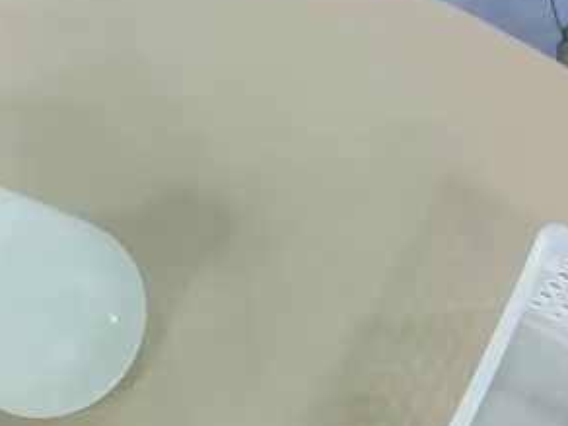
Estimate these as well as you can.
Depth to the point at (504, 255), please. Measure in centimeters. 36.3cm
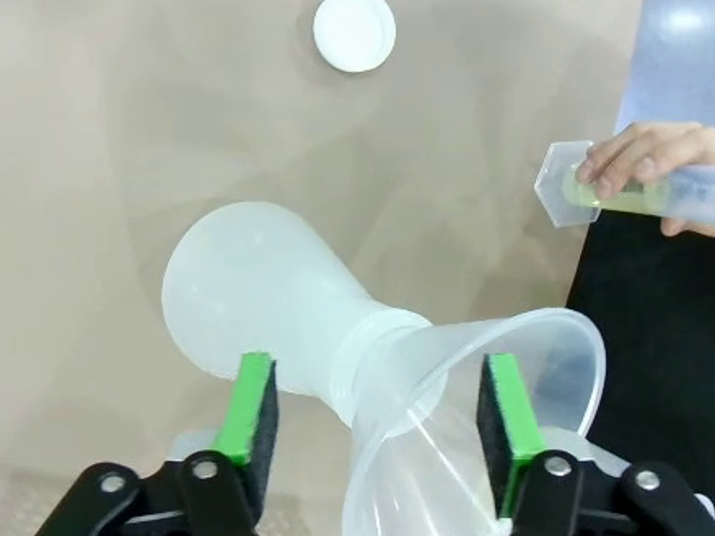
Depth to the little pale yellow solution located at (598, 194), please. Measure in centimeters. 39.3cm
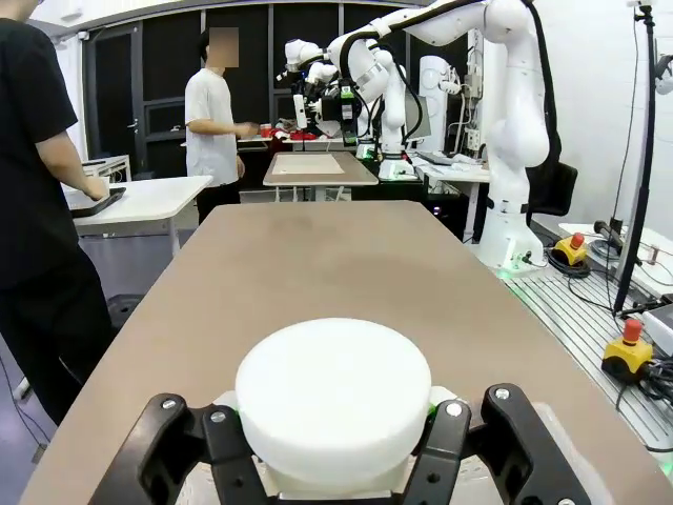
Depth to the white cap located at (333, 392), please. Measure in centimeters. 9.7cm
